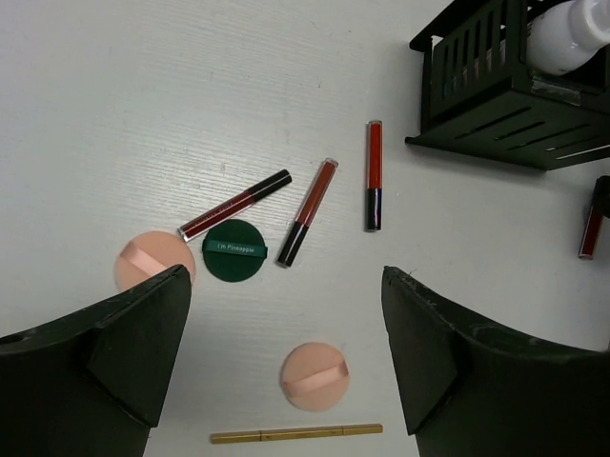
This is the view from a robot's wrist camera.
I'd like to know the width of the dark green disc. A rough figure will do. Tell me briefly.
Roughly 5 cm.
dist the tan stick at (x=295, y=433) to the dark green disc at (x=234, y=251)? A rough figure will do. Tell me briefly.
Somewhere around 16 cm.
